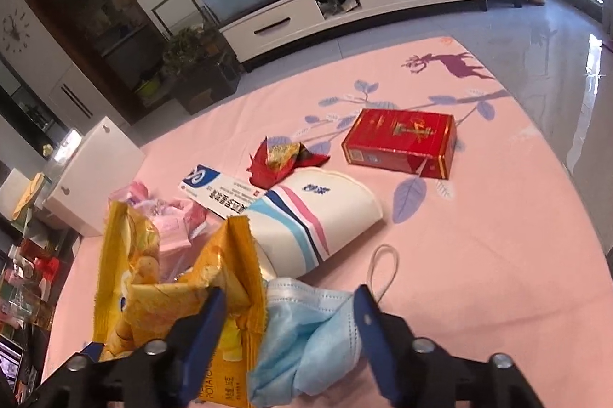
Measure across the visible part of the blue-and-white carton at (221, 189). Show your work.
Real size ≈ 4.2 cm
Endpoints: (210, 211), (229, 175)
Apparent size = √((229 - 210)² + (211 - 175)²) = 41 px
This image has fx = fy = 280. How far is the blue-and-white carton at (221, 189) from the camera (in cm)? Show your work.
Depth = focal length × real size / apparent size = 280 × 4.2 / 41 = 28.7 cm
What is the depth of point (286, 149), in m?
0.266
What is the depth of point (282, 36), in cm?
148.9
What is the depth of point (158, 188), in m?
0.399
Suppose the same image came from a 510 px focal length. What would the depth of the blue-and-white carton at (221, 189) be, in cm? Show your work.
Depth = focal length × real size / apparent size = 510 × 4.2 / 41 = 52.2 cm
